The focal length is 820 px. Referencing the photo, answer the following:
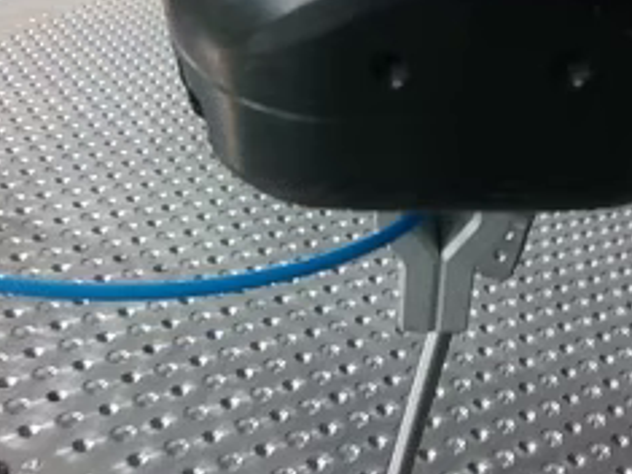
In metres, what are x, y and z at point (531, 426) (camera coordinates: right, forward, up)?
(0.090, 0.336, -0.080)

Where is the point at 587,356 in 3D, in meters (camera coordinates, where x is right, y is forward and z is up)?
(0.132, 0.389, -0.058)

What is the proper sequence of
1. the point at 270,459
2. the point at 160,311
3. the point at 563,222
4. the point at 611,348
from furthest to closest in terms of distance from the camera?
the point at 563,222 > the point at 611,348 > the point at 160,311 > the point at 270,459

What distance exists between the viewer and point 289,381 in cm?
34.1

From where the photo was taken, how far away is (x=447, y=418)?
33.3 cm

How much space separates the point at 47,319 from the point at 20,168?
0.481 ft

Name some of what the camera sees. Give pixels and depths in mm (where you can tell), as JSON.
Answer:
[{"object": "blue cable", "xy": [127, 286]}, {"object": "post", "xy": [412, 416], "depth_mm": 265}]

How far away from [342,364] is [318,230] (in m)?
0.124

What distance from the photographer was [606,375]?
14.86 inches

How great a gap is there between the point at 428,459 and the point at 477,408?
0.043 metres

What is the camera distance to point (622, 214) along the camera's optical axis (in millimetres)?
546

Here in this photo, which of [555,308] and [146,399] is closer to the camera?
[146,399]

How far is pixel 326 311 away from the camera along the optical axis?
1.285 feet

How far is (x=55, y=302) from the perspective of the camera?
36.2 centimetres

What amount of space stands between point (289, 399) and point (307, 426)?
17mm

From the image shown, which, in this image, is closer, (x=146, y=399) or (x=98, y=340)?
(x=146, y=399)

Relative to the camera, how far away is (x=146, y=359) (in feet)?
1.108

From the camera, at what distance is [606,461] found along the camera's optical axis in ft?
1.065
